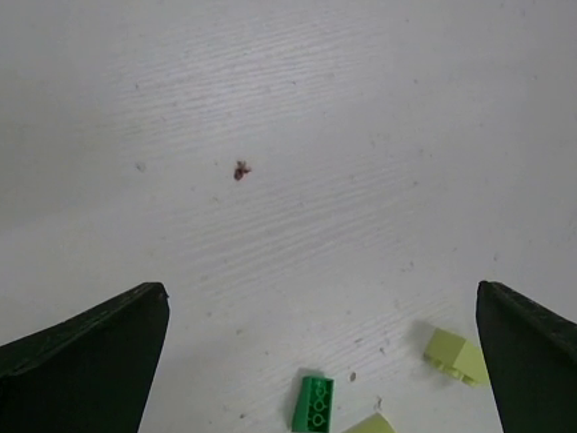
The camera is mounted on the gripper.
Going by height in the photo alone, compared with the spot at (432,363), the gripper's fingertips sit higher.
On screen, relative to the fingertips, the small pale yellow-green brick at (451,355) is lower.
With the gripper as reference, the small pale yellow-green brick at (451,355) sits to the right.
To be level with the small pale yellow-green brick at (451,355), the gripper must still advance 6 centimetres.
